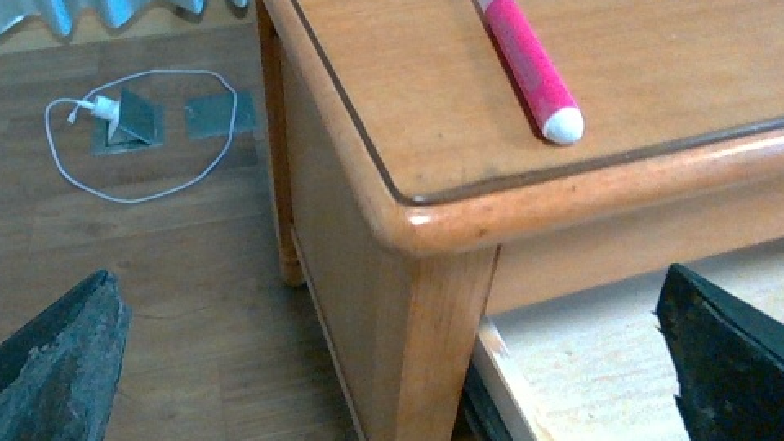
Measured along the approach axis, the fingertips are short of the pink marker at x=554, y=108 by 15.2 cm.
Relative to the end effector, the drawer at x=572, y=371 falls on the right.
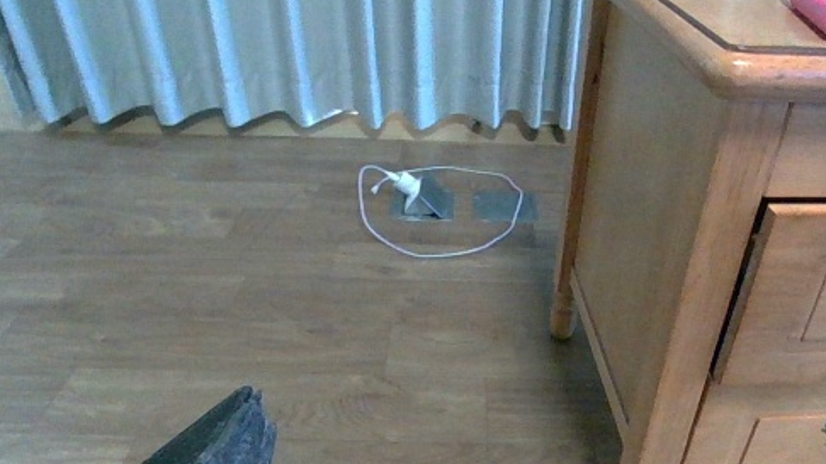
Measured along the approach axis, the fingertips are short of the pink marker at x=818, y=9 by 36.1 cm.
Relative to the end effector, the pink marker at x=818, y=9 falls on the right.
